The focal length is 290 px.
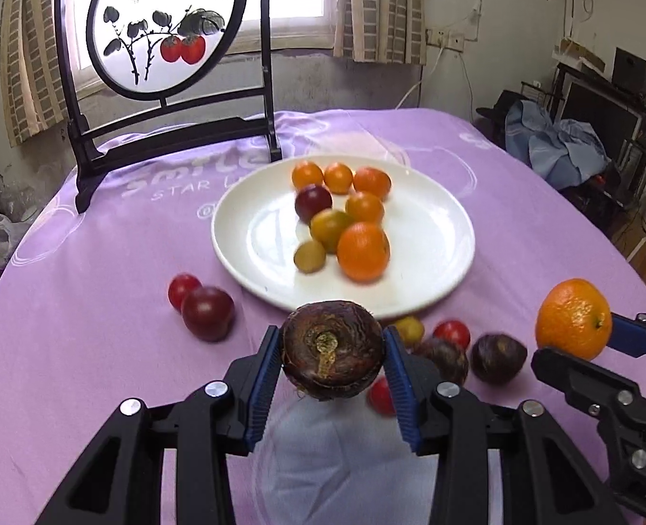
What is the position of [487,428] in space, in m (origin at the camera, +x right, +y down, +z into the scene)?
(0.046, 0.047, 0.064)

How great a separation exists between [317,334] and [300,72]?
108.9cm

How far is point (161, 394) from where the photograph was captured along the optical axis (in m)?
0.18

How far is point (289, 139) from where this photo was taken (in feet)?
1.57

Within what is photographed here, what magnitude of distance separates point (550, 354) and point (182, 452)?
0.13 m

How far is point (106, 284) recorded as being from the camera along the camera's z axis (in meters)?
0.24

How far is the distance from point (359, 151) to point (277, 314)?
0.31 meters

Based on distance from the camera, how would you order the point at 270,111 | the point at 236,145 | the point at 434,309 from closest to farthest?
the point at 434,309 → the point at 270,111 → the point at 236,145

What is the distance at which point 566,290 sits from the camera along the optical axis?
0.10 meters

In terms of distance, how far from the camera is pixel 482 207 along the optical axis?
33.6cm

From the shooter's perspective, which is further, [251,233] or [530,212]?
[530,212]

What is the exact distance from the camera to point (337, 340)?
0.11 metres

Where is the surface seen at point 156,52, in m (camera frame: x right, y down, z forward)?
(-0.253, -0.315, 0.304)

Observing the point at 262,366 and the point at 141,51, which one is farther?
the point at 141,51

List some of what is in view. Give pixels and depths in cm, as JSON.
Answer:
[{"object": "dark red tomato", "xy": [208, 313], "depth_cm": 19.7}, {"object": "dark brown wrinkled fruit", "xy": [333, 351], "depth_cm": 10.4}, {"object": "white plate", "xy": [436, 234], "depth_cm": 29.3}, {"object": "black-framed round painted screen", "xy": [164, 43], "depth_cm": 29.4}]

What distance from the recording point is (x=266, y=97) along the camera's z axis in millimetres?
394

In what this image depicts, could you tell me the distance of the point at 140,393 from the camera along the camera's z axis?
0.17 metres

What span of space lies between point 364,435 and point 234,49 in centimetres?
111.9
